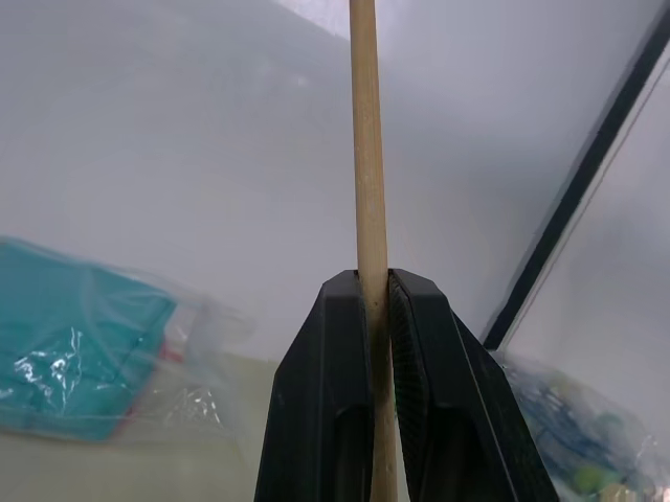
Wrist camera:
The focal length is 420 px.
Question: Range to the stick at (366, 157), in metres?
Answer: 0.097

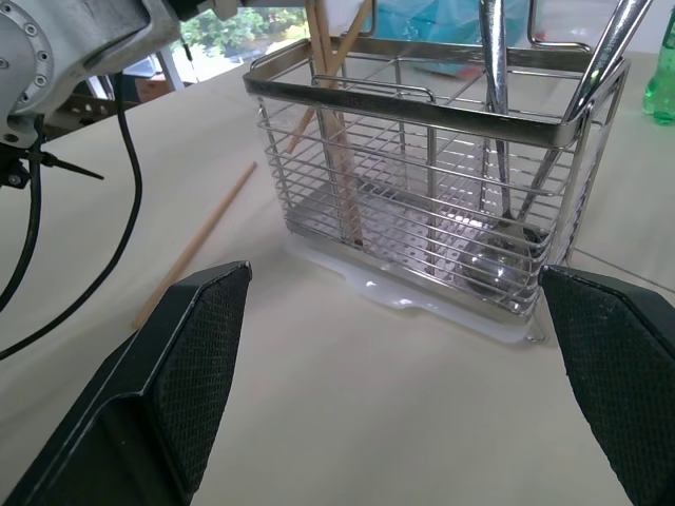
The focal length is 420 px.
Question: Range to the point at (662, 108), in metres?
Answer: 0.420

